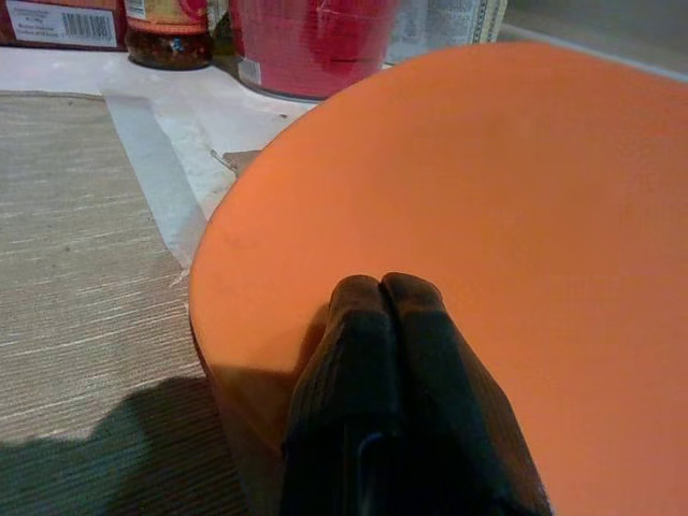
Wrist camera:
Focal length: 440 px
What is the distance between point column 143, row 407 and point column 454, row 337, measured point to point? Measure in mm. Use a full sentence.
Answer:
The direct distance between point column 143, row 407 and point column 454, row 337 works out to 73 millimeters.
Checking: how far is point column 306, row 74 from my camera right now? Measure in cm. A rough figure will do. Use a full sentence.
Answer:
The z-distance from the camera to point column 306, row 74 is 28 centimeters.
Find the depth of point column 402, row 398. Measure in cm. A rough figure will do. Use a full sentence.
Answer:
From where the picture was taken, point column 402, row 398 is about 6 centimeters away.
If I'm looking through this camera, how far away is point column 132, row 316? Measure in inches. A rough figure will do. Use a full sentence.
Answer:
Relative to the camera, point column 132, row 316 sits at a depth of 5 inches.
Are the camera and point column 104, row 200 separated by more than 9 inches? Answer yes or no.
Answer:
no
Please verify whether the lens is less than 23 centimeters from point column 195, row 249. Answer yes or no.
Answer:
yes
